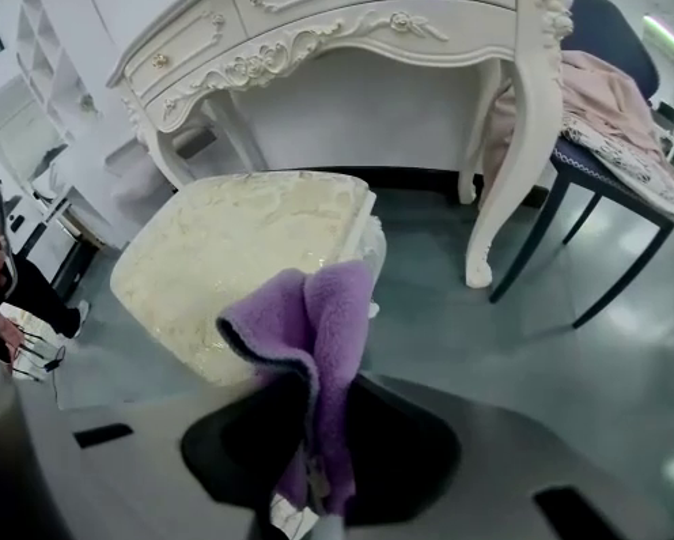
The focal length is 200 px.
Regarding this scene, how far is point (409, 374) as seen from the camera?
1.530 feet

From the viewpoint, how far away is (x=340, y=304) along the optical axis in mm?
95

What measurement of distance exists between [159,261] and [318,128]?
76.9 cm

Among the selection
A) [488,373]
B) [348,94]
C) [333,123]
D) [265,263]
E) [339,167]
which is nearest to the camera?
[265,263]

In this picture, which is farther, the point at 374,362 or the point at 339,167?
the point at 339,167

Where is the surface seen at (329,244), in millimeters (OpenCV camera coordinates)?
(-6, -22, 172)

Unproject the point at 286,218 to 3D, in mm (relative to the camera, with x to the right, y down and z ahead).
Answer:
(-48, -49, 187)

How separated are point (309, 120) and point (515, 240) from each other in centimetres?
87.9

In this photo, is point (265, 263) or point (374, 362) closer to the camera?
point (265, 263)

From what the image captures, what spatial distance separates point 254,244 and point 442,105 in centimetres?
74.0

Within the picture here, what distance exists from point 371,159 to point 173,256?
0.797 meters

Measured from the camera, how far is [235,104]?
0.669 m

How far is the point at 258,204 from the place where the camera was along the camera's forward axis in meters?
0.205

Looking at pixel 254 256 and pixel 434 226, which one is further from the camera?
pixel 434 226

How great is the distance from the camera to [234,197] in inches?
8.88

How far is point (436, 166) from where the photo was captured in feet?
2.334

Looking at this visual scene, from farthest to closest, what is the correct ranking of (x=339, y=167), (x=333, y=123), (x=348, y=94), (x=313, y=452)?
(x=339, y=167), (x=333, y=123), (x=348, y=94), (x=313, y=452)

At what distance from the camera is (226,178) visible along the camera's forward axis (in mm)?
268

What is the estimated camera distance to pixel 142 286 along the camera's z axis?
0.614ft

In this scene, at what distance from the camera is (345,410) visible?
0.286 ft

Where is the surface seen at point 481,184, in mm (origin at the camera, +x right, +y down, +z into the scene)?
(558, -328, 669)

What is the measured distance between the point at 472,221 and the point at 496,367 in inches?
19.95

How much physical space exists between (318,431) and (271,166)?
108.8cm
